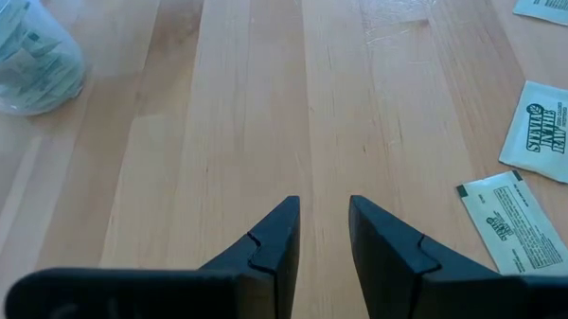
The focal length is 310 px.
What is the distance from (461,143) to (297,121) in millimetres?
104

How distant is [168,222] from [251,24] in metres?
0.176

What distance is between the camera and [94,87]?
26.6 centimetres

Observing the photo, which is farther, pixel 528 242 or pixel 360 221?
pixel 528 242

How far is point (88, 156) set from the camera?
0.769 feet

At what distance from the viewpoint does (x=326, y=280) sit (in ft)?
0.544

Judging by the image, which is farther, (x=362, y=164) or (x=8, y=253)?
(x=8, y=253)

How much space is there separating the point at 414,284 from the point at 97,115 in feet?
0.888

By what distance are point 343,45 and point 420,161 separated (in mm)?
108

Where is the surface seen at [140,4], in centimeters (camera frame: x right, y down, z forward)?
(-14.4, -15.5, 30.4)

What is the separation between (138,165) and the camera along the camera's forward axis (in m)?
0.222

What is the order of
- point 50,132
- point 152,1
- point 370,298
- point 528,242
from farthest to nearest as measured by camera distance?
point 152,1 → point 50,132 → point 528,242 → point 370,298

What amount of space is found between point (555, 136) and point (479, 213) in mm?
67

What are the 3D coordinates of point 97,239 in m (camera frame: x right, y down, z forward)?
(-0.123, 0.053, 0.203)

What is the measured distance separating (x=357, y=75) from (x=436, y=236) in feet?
0.392

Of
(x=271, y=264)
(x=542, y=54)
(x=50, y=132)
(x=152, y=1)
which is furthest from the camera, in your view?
(x=152, y=1)

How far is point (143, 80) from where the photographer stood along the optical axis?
0.258 metres

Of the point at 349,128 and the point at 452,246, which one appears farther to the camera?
the point at 349,128

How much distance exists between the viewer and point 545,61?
0.641 ft

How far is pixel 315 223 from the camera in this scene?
0.590ft

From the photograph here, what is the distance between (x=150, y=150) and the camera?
0.226 m

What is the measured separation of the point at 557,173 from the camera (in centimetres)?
16.5

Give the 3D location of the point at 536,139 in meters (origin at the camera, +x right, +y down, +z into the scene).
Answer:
(0.147, -0.012, 0.175)
